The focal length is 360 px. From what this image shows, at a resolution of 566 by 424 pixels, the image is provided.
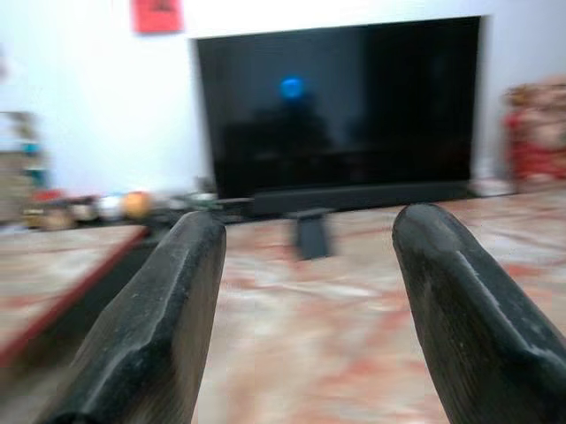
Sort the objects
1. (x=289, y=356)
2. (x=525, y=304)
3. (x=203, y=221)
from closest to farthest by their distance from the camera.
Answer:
1. (x=525, y=304)
2. (x=203, y=221)
3. (x=289, y=356)

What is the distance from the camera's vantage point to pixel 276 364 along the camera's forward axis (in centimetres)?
35.8

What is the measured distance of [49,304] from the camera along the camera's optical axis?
0.552m

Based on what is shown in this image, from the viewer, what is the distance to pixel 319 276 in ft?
1.752

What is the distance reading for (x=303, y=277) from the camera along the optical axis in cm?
53.4

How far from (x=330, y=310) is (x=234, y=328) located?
4.62 inches

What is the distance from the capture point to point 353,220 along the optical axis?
773 mm

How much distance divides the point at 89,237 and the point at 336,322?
717 millimetres

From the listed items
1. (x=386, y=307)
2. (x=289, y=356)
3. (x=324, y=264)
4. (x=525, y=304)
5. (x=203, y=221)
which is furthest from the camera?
(x=324, y=264)

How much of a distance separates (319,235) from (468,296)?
56.1 cm

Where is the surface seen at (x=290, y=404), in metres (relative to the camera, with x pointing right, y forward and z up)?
(0.006, 0.307, -0.165)

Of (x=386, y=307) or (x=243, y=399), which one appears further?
(x=386, y=307)

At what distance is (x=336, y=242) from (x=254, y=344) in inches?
12.10

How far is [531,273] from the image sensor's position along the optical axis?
46.7cm

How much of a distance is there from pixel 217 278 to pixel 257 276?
1.557 feet

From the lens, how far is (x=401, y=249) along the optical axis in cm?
9.6

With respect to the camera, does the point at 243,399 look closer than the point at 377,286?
Yes

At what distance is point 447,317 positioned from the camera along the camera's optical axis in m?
0.068

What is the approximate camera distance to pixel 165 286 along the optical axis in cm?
6.4

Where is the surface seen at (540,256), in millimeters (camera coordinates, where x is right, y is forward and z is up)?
(368, 510, -63)

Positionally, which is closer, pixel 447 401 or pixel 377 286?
pixel 447 401

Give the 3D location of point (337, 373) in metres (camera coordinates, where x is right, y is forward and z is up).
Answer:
(0.050, 0.336, -0.151)

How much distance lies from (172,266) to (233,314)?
16.21 inches
